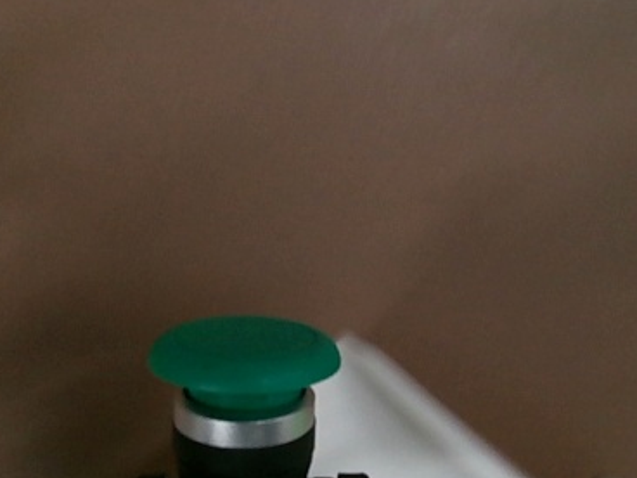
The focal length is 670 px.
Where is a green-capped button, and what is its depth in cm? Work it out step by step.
Position in the image: (243, 359)
Edge pixels: (149, 368), (338, 368)
Apparent span = 338 - 149 = 189 px
Actual span ≈ 3.7 cm
Depth = focal length · actual span / apparent span = 670 · 3.7 / 189 = 13.1 cm
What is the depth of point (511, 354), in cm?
31.0
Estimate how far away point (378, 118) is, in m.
0.291
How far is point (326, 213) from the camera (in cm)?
29.7
